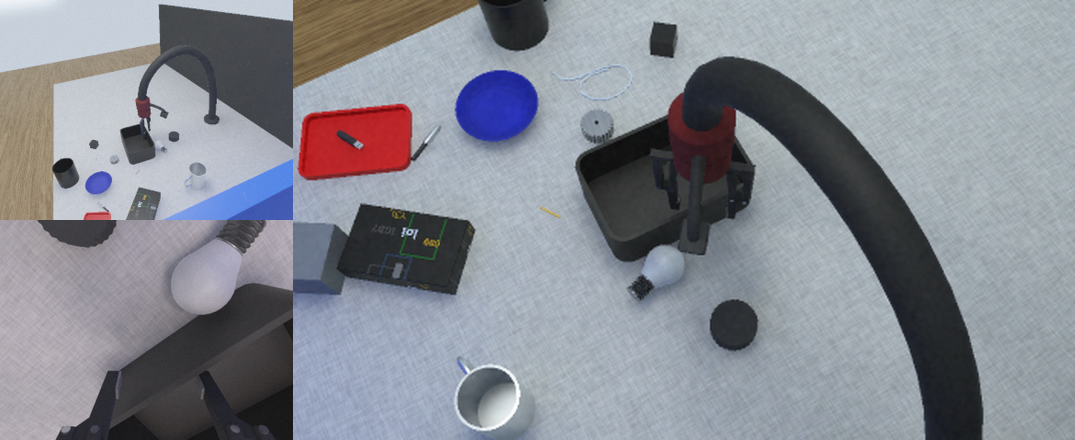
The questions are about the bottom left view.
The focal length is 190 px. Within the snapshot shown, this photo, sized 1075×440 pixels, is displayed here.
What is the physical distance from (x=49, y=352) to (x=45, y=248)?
0.11 m

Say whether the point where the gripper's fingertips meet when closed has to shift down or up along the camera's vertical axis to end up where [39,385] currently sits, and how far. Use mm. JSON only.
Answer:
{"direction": "down", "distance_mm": 28}

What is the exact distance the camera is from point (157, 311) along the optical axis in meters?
0.19

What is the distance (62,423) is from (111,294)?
183mm

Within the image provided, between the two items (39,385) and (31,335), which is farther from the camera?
(39,385)

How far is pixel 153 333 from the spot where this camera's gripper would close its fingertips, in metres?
0.05

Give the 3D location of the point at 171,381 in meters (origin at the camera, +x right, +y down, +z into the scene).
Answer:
(0.017, 0.035, 0.128)

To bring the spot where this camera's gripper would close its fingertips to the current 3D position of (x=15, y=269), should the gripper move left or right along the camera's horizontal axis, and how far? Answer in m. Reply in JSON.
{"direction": "left", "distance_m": 0.133}

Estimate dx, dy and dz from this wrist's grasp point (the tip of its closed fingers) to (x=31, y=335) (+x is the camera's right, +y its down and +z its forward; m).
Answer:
(-0.132, -0.032, 0.043)

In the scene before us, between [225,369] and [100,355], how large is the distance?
13.7 centimetres

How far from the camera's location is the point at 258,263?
16.9 cm

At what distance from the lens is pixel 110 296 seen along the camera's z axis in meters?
0.18

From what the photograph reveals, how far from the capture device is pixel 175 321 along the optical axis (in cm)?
19.0

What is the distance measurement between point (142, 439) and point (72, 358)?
12.3 centimetres

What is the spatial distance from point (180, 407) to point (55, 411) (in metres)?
0.15

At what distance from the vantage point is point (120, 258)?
16.9cm

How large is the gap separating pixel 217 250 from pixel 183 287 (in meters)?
0.03

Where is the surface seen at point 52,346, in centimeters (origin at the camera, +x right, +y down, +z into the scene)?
(-10.2, 1.8, 20.2)

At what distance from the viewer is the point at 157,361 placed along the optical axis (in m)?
0.17

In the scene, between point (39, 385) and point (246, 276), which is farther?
point (39, 385)

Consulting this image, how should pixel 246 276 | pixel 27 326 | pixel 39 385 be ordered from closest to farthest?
pixel 246 276 → pixel 27 326 → pixel 39 385

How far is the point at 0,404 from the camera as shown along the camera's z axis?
0.758 ft

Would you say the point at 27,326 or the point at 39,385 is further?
the point at 39,385

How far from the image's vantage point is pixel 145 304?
0.603ft

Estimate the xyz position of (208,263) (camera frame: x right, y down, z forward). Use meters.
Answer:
(0.043, -0.046, 0.128)

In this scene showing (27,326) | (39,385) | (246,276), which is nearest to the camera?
(246,276)

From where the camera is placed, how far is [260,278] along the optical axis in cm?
17.3
